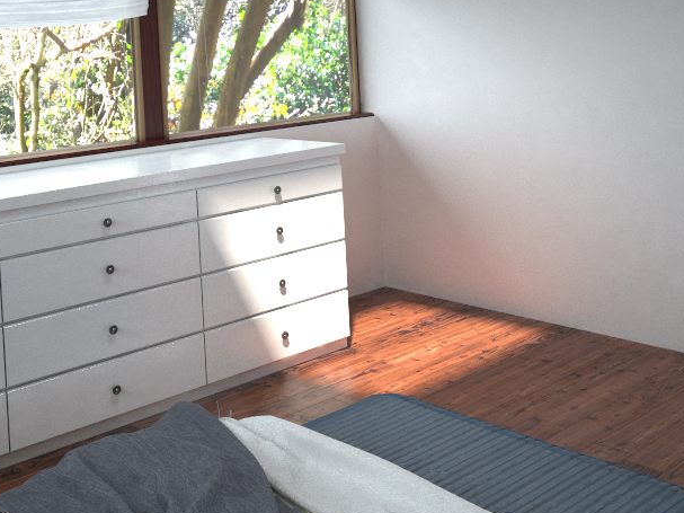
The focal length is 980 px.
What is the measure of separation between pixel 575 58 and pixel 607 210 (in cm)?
66

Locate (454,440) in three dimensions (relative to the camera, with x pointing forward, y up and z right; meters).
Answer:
(2.69, -0.46, 0.29)

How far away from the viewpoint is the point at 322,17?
4972mm

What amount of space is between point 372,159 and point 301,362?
4.43 feet

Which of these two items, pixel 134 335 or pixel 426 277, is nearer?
pixel 134 335

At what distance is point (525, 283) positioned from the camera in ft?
15.3

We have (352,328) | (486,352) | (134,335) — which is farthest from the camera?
(352,328)

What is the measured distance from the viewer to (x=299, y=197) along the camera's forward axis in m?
4.11

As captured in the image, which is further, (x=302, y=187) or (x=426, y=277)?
(x=426, y=277)

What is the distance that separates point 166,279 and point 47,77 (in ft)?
3.40

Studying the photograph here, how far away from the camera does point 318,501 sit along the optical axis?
2297mm

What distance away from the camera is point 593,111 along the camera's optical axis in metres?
4.21

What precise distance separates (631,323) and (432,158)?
1243 mm

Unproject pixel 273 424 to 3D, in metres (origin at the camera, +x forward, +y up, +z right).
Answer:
(2.56, -0.40, -0.17)

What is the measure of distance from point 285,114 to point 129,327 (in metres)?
1.66

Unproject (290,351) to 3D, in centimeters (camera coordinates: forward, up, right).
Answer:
(416, -37, -21)

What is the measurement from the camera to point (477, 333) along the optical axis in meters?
4.53

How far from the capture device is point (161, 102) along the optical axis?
4381 millimetres

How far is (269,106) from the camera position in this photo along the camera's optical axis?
482 centimetres

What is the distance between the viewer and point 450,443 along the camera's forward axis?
8.78ft

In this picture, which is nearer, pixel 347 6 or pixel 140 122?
pixel 140 122

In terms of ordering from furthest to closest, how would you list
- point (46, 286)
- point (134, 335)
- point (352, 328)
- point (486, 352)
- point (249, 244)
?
1. point (352, 328)
2. point (486, 352)
3. point (249, 244)
4. point (134, 335)
5. point (46, 286)

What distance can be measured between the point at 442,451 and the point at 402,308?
2.34 m
